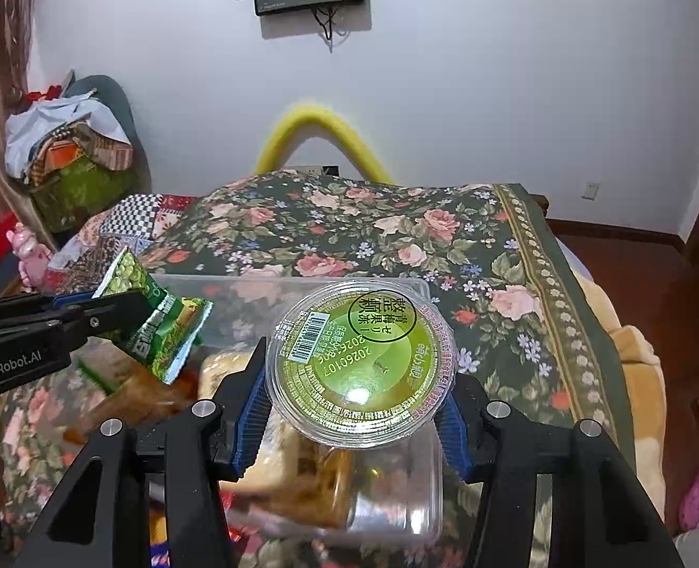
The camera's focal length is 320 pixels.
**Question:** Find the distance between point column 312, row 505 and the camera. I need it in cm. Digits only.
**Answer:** 14.9

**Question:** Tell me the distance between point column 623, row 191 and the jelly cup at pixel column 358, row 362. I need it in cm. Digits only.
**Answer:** 178.7

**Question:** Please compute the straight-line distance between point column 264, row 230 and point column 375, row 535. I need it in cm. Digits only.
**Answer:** 38.1

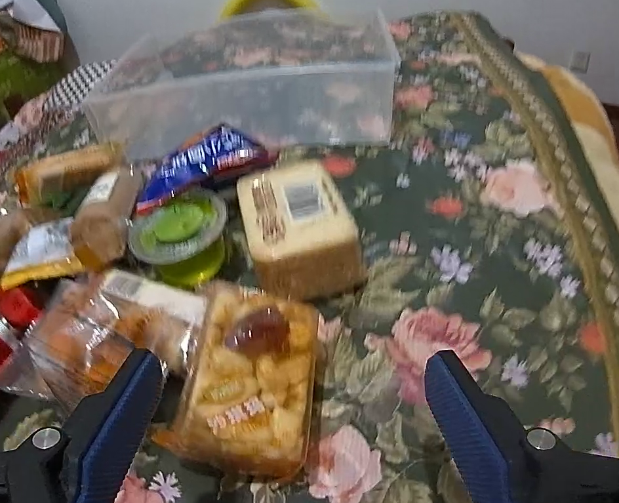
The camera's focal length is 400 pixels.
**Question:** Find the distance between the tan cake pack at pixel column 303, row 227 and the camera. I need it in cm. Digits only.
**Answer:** 20.5

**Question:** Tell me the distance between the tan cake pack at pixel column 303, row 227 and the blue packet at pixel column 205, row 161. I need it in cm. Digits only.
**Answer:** 9.2

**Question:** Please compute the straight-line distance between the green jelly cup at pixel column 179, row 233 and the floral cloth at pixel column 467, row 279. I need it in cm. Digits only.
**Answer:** 15.8

